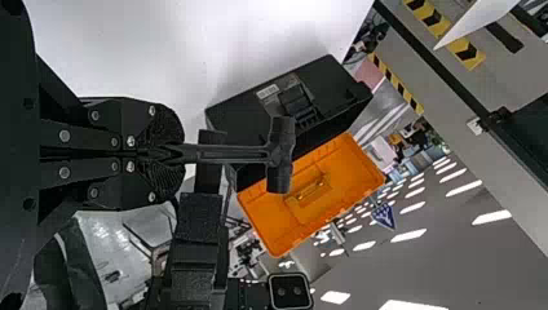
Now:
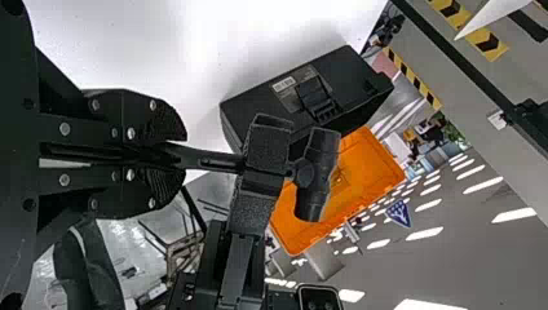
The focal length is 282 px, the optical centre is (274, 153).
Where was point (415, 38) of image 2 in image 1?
[399, 45]
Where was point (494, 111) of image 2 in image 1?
[472, 118]
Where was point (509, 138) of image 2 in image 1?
[486, 144]
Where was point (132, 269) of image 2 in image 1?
[116, 273]
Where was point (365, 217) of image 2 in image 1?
[351, 220]
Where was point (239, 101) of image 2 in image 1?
[224, 107]
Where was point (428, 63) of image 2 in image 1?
[411, 70]
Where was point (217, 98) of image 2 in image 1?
[203, 104]
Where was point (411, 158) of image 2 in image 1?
[396, 161]
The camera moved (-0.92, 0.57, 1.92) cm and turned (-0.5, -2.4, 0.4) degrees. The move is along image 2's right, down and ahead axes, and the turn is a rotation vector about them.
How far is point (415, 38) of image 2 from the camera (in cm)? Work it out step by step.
In image 1: (399, 45)
Lens distortion: small
Without the rotation = (399, 45) rotated by (0.5, 2.4, -0.4) degrees = (413, 39)
Disparity in x = 413 - 415 = -2 px, too small to triangulate
Depth by eye: about 244.4 cm
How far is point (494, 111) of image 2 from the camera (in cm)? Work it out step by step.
In image 1: (472, 118)
Lens distortion: small
Without the rotation = (472, 118) rotated by (0.5, 2.4, -0.4) degrees = (490, 113)
Disparity in x = 490 - 494 = -4 px, too small to triangulate
Depth by eye: about 209.6 cm
